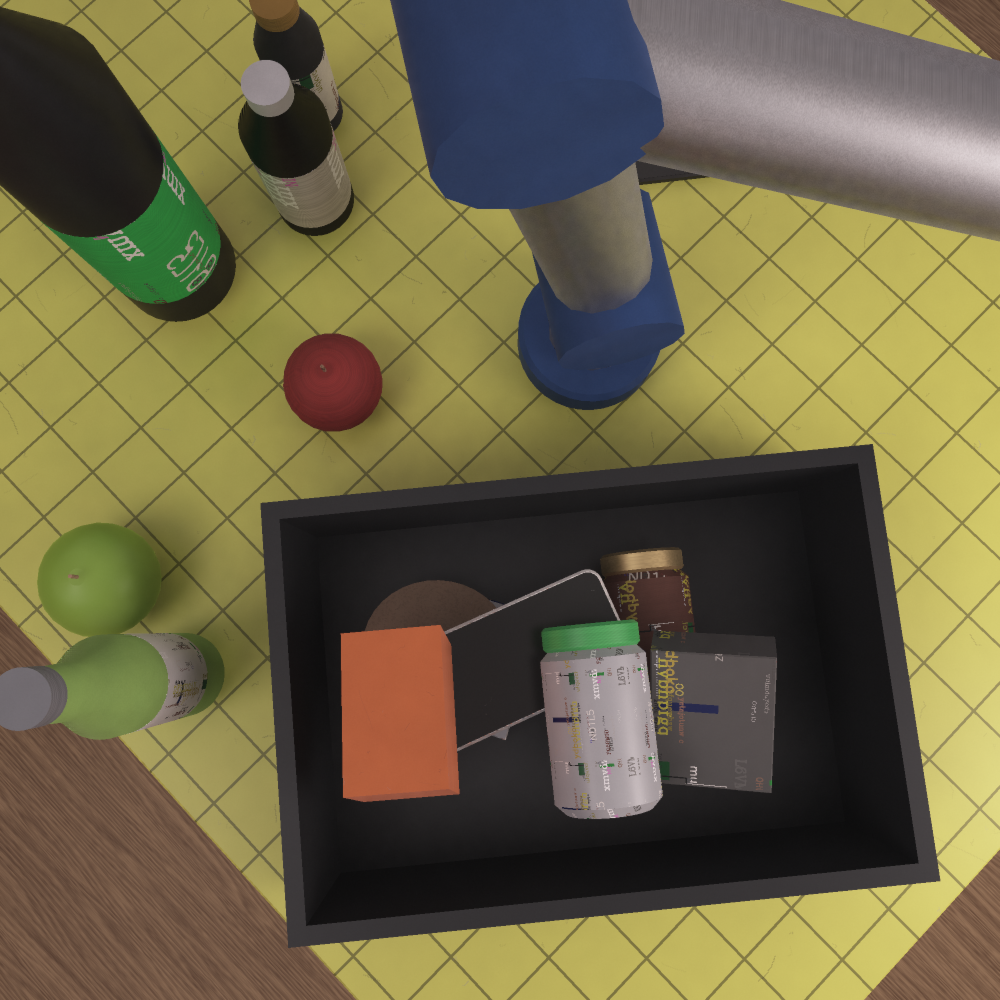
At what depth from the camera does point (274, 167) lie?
61.2 cm

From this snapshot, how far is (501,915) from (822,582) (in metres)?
0.314

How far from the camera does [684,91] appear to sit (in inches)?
12.03

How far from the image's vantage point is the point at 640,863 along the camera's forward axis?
599 millimetres

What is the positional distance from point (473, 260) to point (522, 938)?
498mm

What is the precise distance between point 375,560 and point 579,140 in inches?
16.68

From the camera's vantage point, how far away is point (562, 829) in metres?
0.655

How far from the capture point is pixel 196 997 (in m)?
1.344

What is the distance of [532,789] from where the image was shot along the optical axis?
65.9 cm

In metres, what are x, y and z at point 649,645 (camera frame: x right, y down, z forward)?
(0.099, 0.096, 0.612)

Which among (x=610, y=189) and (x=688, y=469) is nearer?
(x=610, y=189)

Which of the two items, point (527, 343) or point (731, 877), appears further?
point (527, 343)

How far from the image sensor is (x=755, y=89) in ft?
1.012

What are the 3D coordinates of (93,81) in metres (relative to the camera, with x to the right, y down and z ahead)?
(-0.209, -0.215, 0.476)

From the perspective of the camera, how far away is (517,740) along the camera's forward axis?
2.178ft

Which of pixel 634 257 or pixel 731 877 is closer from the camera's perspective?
pixel 634 257

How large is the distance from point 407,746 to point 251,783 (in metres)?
0.206
